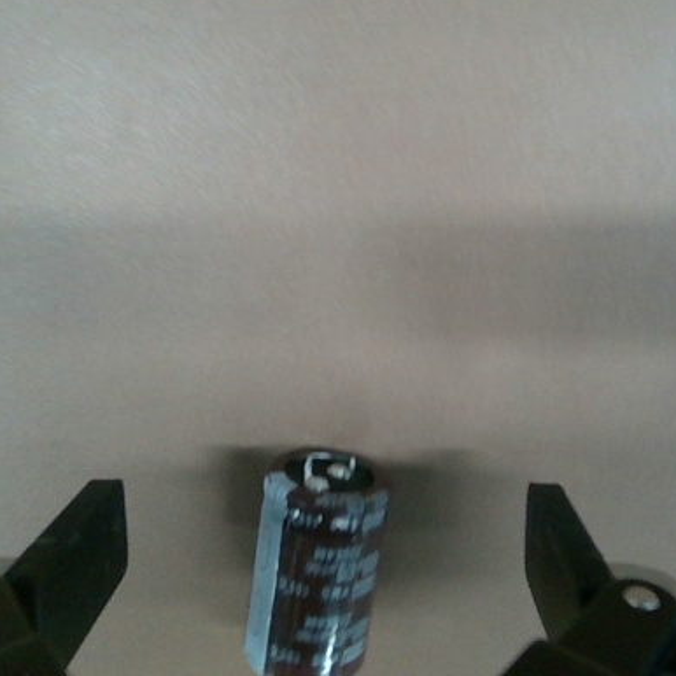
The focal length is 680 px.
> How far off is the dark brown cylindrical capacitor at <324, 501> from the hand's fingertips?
I estimate 20 millimeters.
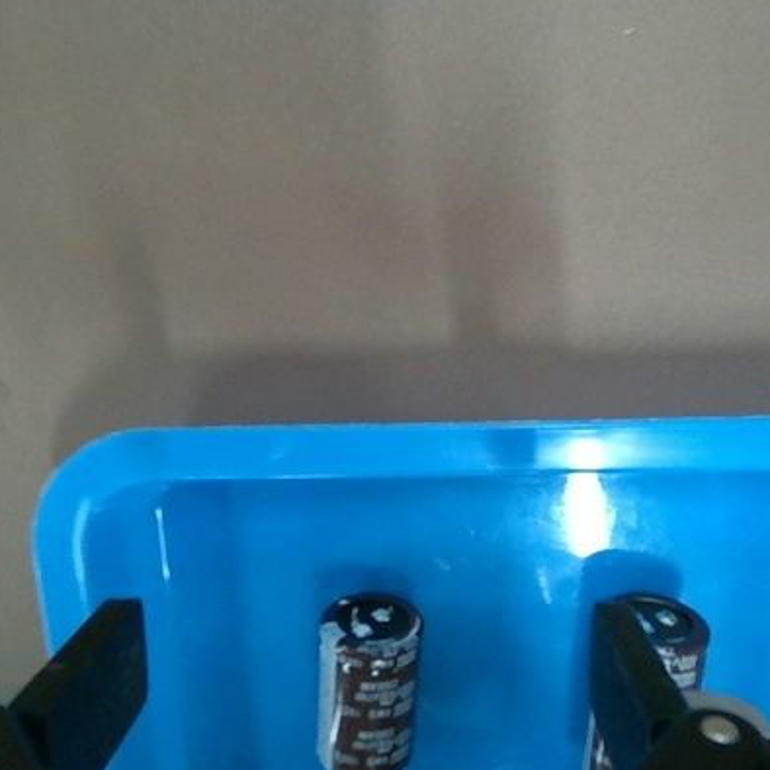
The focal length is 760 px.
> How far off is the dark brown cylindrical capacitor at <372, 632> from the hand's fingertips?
I estimate 52 millimeters.
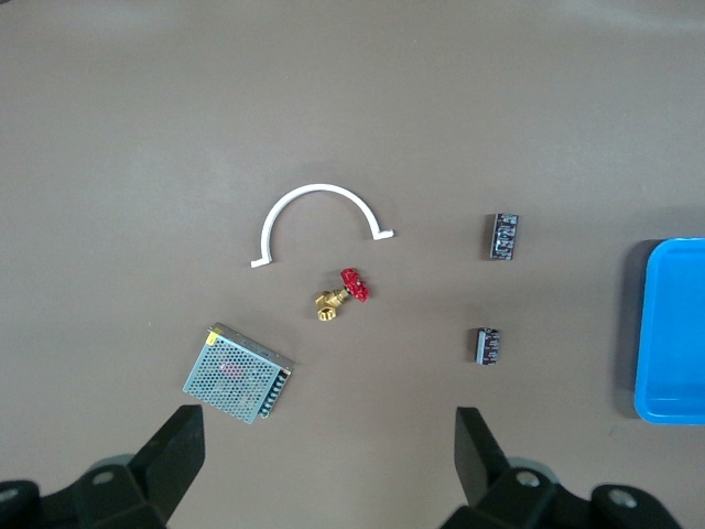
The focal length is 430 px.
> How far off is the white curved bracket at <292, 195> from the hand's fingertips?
I estimate 449 millimeters.
